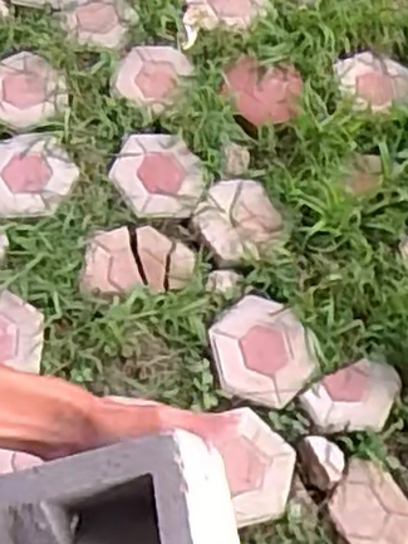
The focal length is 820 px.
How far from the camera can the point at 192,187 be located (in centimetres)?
169.0

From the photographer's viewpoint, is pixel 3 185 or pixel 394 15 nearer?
pixel 3 185

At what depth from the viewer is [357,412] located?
1.546 metres

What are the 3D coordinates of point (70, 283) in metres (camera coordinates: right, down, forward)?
(-0.257, 0.020, 1.575)

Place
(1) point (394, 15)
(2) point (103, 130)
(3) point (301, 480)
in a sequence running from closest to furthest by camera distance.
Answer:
(3) point (301, 480)
(2) point (103, 130)
(1) point (394, 15)

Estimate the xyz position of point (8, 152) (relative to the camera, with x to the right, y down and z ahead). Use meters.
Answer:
(-0.402, -0.244, 1.640)

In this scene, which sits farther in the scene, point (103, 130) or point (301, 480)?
point (103, 130)

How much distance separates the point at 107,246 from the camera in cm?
161.5

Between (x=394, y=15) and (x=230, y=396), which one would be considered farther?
(x=394, y=15)

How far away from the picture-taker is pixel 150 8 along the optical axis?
179.2cm

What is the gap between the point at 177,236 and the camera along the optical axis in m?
1.644

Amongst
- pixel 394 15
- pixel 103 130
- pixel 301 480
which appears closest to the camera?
pixel 301 480

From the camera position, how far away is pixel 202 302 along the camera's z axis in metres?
1.602

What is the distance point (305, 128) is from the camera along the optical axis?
175.3 centimetres

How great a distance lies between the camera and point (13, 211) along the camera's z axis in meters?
1.605

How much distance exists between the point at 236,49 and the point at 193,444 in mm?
1397

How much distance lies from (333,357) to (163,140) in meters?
0.561

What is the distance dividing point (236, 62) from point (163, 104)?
204 millimetres

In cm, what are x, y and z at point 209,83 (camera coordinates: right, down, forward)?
(1.1, -41.0, 174.9)

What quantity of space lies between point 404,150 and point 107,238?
65.9 cm

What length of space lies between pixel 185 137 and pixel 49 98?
299 mm

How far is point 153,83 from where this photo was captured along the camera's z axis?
1.745 m

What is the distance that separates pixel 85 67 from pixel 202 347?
647mm
